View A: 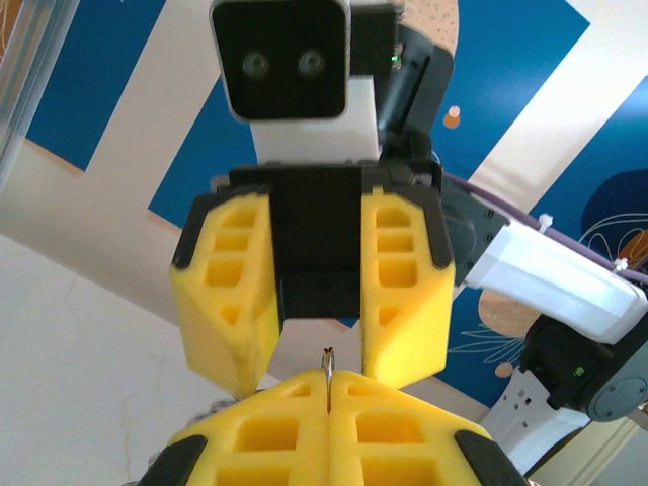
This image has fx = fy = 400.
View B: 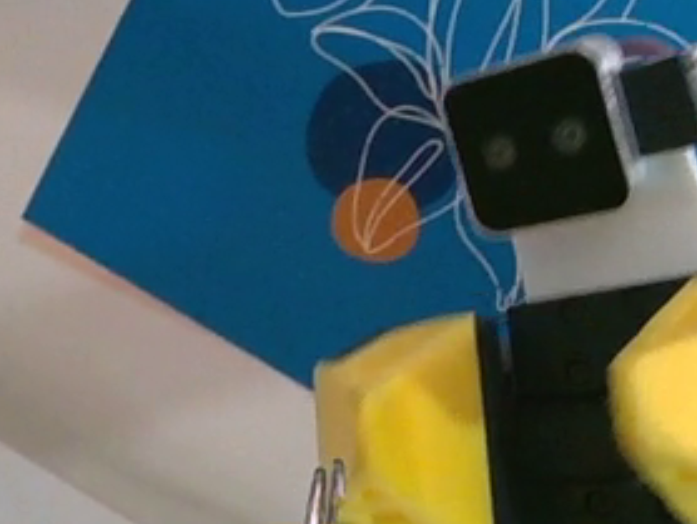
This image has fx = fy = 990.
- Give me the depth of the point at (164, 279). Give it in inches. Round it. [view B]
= 28
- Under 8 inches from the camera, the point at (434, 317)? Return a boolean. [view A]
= true
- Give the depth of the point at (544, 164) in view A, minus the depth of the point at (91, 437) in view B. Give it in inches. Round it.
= -4
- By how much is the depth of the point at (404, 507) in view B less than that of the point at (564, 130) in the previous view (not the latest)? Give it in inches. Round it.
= 17
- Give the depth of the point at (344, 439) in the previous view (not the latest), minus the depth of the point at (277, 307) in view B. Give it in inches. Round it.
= -26
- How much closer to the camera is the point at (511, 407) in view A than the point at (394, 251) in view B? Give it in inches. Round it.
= 11
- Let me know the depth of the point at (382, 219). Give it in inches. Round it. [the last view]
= 27
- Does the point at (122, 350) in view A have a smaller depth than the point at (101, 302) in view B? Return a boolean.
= true
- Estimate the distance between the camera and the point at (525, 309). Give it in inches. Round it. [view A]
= 29
